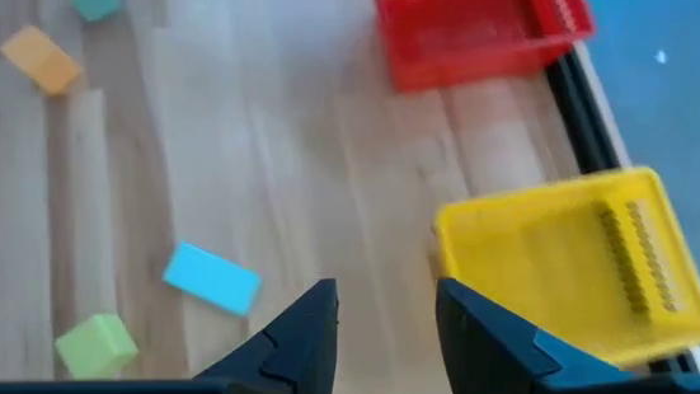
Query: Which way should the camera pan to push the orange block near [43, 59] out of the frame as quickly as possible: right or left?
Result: Right.
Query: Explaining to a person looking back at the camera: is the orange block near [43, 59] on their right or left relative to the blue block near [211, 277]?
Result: Right.
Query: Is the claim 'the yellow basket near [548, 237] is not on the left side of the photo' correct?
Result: Yes.
